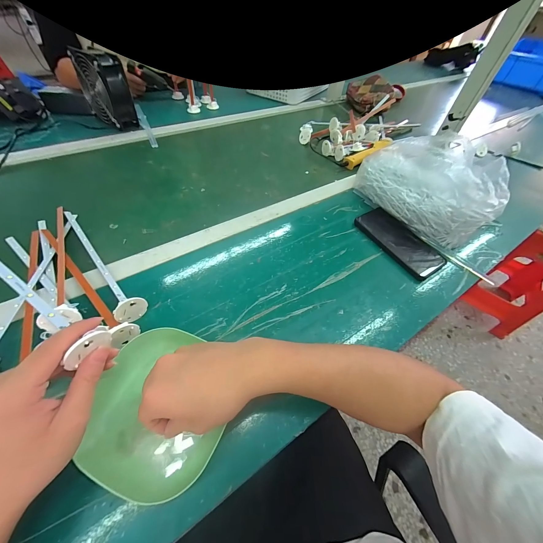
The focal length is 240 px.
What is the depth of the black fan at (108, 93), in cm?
61.2
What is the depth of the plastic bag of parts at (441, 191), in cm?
46.6
